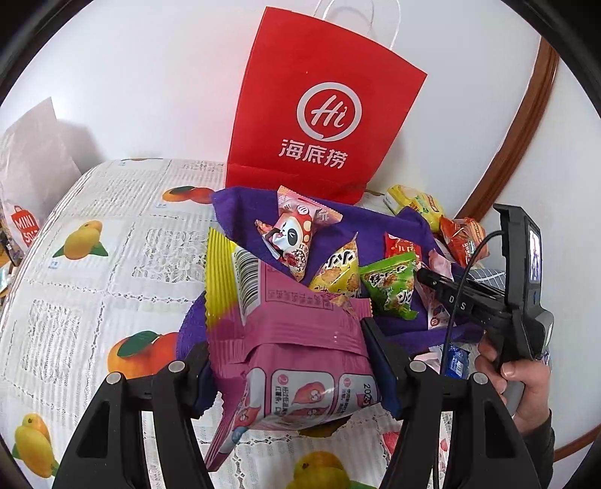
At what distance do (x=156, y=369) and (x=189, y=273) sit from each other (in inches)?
3.93

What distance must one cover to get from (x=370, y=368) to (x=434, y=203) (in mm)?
502

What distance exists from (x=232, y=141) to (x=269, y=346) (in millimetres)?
272

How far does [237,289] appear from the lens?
0.094 meters

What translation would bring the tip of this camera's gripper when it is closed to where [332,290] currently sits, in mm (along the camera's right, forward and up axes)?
(33, 75, 8)

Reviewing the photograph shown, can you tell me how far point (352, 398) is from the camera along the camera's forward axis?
0.240ft

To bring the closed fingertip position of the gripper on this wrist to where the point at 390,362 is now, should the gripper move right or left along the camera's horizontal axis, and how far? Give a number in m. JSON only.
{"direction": "right", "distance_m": 0.036}

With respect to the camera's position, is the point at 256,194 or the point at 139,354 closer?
the point at 139,354

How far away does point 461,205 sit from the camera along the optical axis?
58.6cm

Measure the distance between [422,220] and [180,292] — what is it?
38.2cm

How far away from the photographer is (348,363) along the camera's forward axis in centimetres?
8.0

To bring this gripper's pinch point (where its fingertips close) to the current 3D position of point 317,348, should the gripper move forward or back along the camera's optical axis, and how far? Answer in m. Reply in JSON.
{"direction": "back", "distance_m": 0.050}

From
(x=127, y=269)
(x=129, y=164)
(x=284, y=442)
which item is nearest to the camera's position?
(x=284, y=442)

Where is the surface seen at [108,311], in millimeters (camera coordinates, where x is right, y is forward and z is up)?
(-169, 154, -45)

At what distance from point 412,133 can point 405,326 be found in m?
0.401

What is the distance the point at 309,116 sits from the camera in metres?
0.245

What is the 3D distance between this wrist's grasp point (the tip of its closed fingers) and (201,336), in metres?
0.068

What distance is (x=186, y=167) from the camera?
1.142ft

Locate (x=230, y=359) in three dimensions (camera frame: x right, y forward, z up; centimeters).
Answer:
(-2.5, 8.0, -3.7)

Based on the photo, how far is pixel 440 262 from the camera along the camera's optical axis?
0.822 ft

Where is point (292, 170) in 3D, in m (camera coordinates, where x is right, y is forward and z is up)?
(-0.005, 0.309, 0.126)

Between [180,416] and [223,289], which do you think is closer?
[180,416]

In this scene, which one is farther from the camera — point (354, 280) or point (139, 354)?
point (354, 280)

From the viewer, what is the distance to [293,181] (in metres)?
0.323

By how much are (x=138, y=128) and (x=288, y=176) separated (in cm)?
29.8

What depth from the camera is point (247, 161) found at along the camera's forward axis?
0.950 ft

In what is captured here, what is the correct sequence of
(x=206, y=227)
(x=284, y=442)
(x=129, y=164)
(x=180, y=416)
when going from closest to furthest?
(x=180, y=416)
(x=284, y=442)
(x=206, y=227)
(x=129, y=164)
